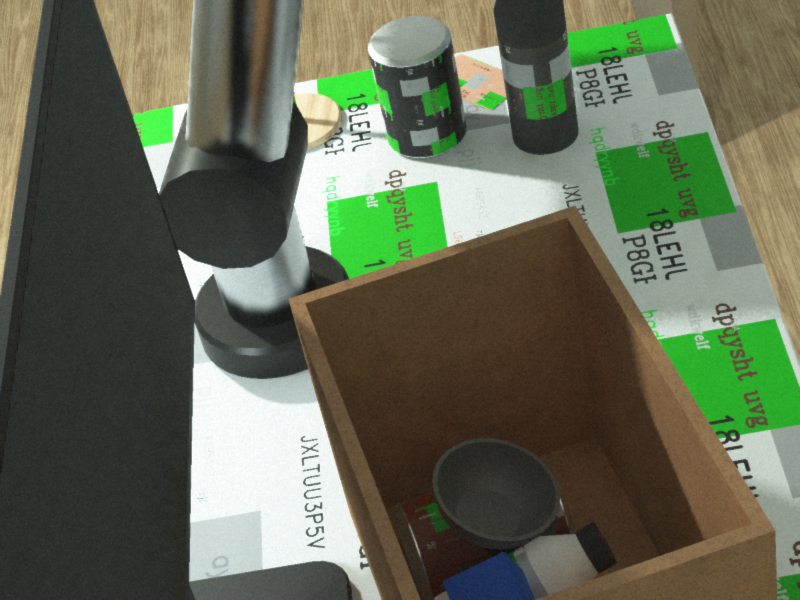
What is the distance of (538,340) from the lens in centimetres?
119.9

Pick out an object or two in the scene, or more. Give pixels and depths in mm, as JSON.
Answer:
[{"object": "bowl", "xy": [495, 493], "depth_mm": 1128}]

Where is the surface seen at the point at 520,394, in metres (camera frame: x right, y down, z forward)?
(0.086, 0.067, 1.228)

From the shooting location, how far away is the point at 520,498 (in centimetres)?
112.4

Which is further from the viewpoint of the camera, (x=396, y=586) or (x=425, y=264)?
(x=425, y=264)

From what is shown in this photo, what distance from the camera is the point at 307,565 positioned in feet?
4.028

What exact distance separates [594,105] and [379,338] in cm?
50.7

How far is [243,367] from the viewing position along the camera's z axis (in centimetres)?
137.8

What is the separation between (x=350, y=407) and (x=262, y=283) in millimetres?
197

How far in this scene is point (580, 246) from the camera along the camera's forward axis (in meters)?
1.123

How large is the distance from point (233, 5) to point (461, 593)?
0.427 meters

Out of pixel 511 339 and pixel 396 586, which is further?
pixel 511 339

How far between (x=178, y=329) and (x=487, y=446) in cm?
22.5

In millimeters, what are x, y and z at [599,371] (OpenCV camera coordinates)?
(138, 49, 1191)

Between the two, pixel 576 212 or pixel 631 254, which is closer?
pixel 576 212

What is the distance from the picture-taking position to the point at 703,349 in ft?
4.367

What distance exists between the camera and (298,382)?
1.378 metres

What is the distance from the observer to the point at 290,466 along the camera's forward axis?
1313 millimetres
